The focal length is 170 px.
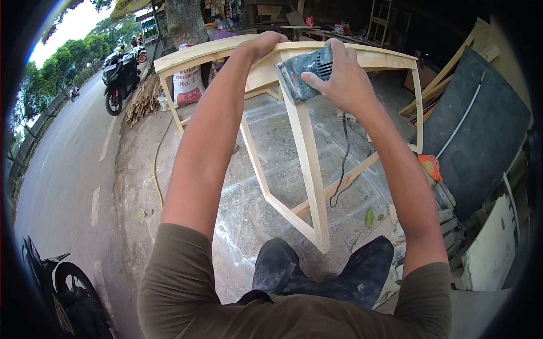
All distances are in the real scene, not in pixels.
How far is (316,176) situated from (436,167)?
63.96 inches

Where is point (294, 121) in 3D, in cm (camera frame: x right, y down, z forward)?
(5.2, -11.8, 42.2)

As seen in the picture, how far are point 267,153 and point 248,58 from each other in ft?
3.46

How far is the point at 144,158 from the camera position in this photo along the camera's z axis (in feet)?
4.26

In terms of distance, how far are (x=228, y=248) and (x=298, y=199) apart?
52.4cm

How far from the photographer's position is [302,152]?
45.3cm

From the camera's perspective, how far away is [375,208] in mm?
1030

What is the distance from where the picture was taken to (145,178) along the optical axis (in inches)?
45.10

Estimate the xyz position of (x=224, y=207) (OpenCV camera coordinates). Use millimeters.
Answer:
(-311, 243, 1045)

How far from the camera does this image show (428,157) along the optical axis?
1239 mm

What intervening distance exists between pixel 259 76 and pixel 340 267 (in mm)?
995

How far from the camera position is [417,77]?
2.509 ft

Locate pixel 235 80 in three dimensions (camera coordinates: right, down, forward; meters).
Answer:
(-0.067, -0.157, 0.275)

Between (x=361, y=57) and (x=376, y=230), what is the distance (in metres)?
1.00

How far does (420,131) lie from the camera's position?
921 millimetres

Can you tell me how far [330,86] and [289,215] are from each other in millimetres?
677

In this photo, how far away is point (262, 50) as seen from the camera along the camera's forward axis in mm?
302

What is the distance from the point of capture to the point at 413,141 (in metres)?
1.57
